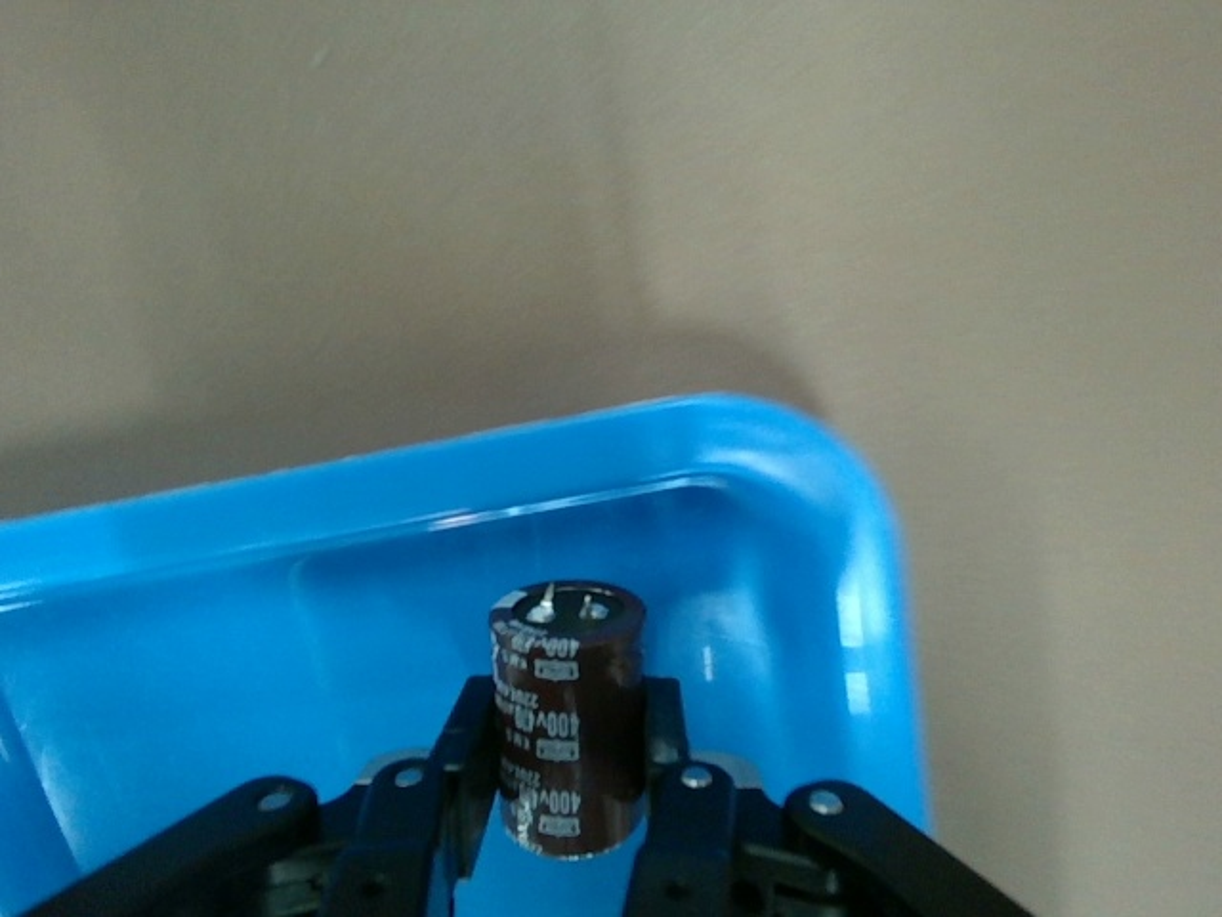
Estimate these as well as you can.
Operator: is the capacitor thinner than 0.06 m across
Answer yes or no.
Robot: yes
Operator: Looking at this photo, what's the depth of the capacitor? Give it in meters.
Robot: approx. 0.127 m
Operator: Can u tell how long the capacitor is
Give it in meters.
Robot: approx. 0.050 m
